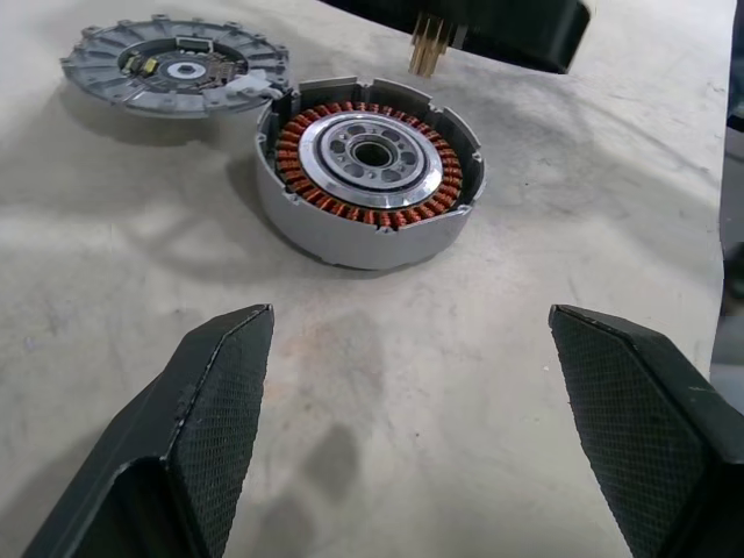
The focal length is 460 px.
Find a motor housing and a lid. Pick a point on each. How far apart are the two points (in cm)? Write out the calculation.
Motor housing: at (370, 170), depth ≈ 14.1 cm
Lid: at (177, 72), depth ≈ 15.6 cm
Offset in the image plane ≈ 7.6 cm
Depth offset = 15.6 - 14.1 = 1.5 cm
Total distance = √(offset in the image plane² + depth offset²) = √(7.6² + 1.5²) = 7.7 cm
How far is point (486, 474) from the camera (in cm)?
11.1
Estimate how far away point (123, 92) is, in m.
0.137
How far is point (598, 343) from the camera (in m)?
0.082
